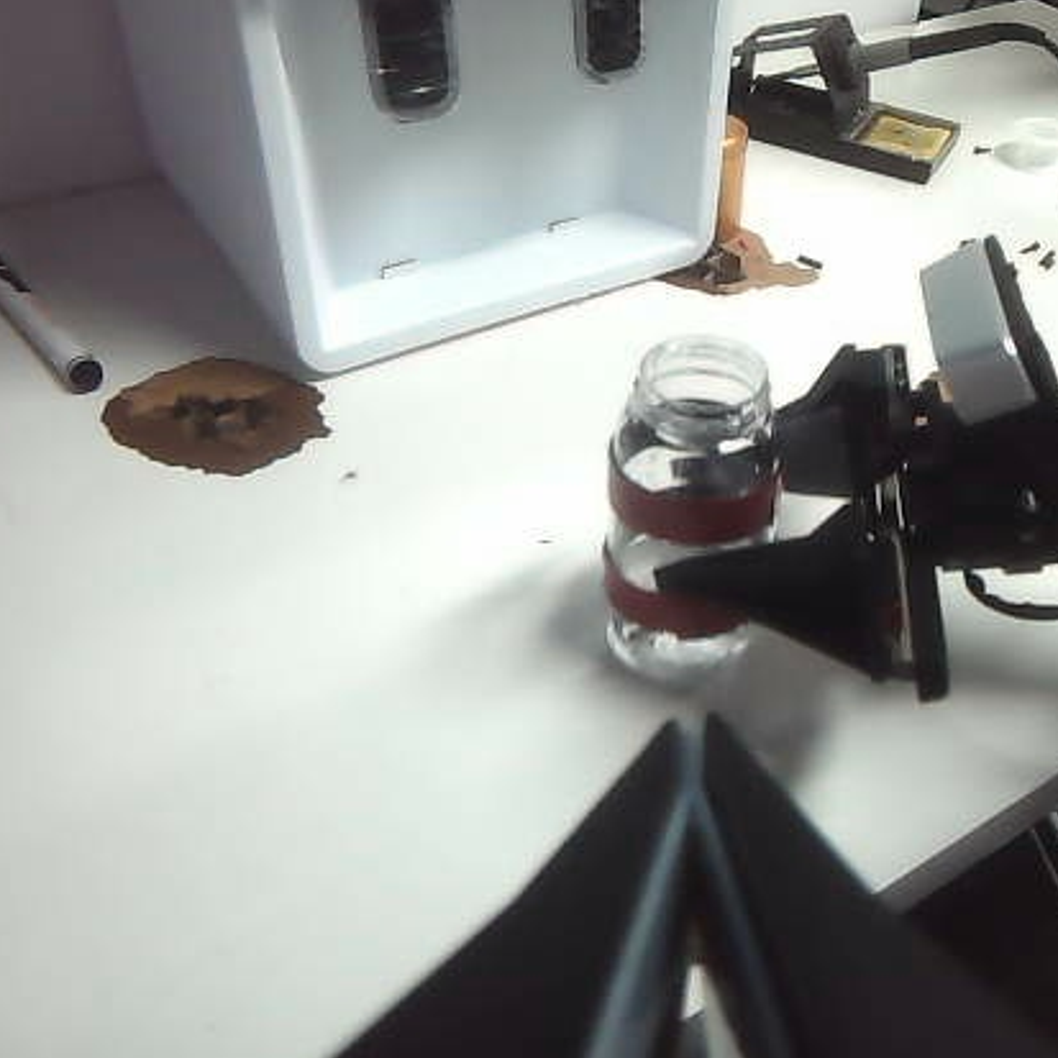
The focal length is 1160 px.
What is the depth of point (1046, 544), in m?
0.385
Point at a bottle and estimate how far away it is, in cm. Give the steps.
Position in the image: (692, 449)
Edge pixels: (612, 508), (773, 516)
Size in pixels = sqrt((773 - 612)**2 + (516 - 508)**2) = 161 px
Physical size ~ 5.7 cm
Distance = focal length * physical size / size in pixels = 1160 * 5.7 / 161 = 41.1 cm
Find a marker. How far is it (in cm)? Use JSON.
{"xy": [60, 349], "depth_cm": 59.4}
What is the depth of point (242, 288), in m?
0.661
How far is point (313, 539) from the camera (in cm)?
51.4
